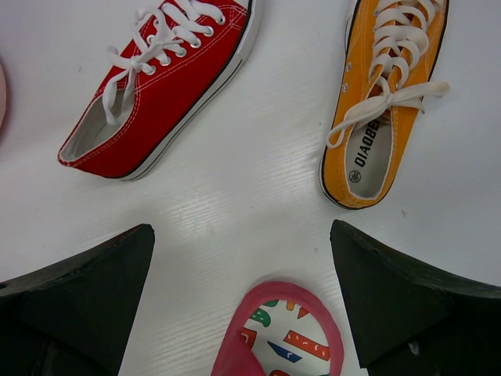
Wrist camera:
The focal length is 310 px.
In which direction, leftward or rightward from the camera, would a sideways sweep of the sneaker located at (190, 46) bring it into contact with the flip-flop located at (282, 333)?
rightward
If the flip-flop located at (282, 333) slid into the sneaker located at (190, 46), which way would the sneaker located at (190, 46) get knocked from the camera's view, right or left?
left
